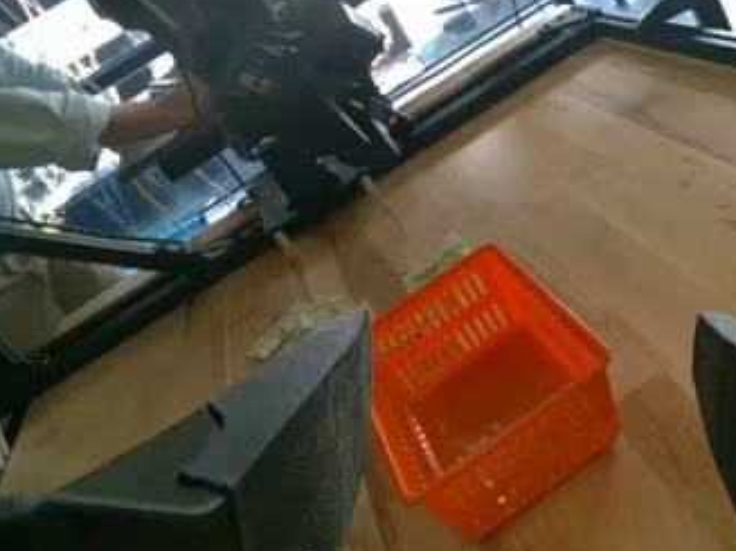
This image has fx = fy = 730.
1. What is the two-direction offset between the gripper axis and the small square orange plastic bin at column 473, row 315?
Left by 9 millimeters / down by 166 millimeters
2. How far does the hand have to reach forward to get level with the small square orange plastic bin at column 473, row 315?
About 313 millimeters
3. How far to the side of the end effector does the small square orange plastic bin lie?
Left by 9 millimeters
